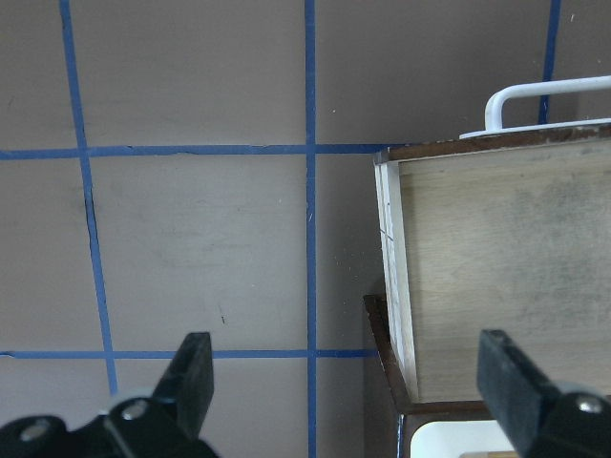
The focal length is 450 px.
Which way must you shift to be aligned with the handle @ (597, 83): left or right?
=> Easy: right.
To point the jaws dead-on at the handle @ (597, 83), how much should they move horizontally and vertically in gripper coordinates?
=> The gripper should go 7.4 in to the right and 4.2 in up.
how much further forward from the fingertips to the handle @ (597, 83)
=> 7.4 in in the pointing direction.
